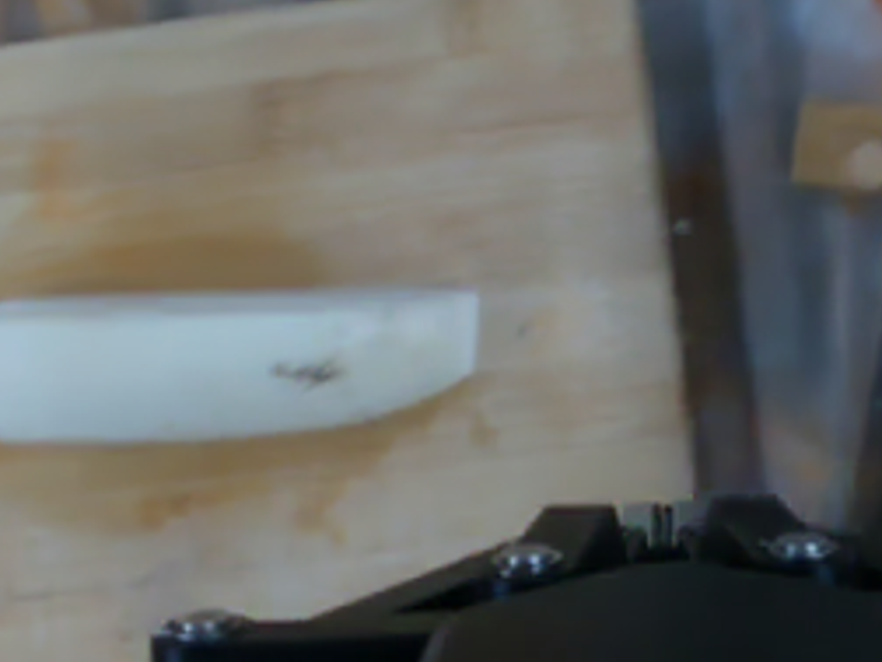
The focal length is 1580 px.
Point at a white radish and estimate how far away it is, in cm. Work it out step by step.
Location: (162, 366)
Edge pixels: (211, 297), (213, 441)
Span in pixels = sqrt((213 - 211)**2 + (441 - 297)**2) = 144 px
Real span ~ 3.5 cm
Depth = focal length * real span / span in pixels = 1580 * 3.5 / 144 = 38.4 cm
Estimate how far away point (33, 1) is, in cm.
42.4
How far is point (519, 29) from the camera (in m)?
0.402
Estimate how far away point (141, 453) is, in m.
0.403
